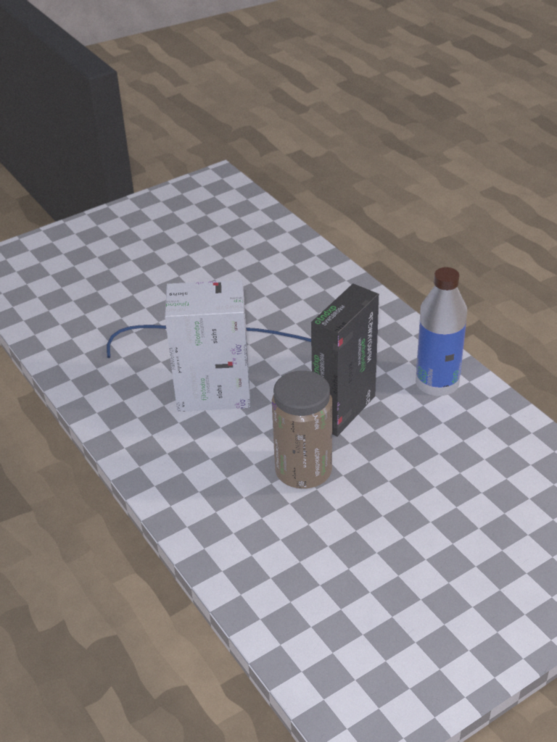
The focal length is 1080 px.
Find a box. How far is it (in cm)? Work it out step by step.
Position in the image: (208, 345)
Endpoints: (202, 282), (211, 409)
Span in the image = sqrt((211 - 202)**2 + (409 - 282)**2) = 127 px
Real span ~ 17.0 cm
Depth = focal length * real span / span in the image = 1080 * 17.0 / 127 = 144.6 cm
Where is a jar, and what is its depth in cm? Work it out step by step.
Position in the image: (302, 429)
Endpoints: (302, 370), (302, 488)
Span in the image = 488 - 370 = 118 px
Real span ~ 14.6 cm
Depth = focal length * real span / span in the image = 1080 * 14.6 / 118 = 133.6 cm
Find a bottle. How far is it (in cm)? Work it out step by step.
Position in the image: (441, 335)
Endpoints: (419, 329), (464, 333)
Span in the image = sqrt((464 - 419)**2 + (333 - 329)**2) = 45 px
Real span ~ 5.6 cm
Depth = focal length * real span / span in the image = 1080 * 5.6 / 45 = 134.4 cm
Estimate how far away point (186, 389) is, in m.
1.38
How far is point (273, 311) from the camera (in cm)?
155.2
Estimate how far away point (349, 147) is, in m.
3.12
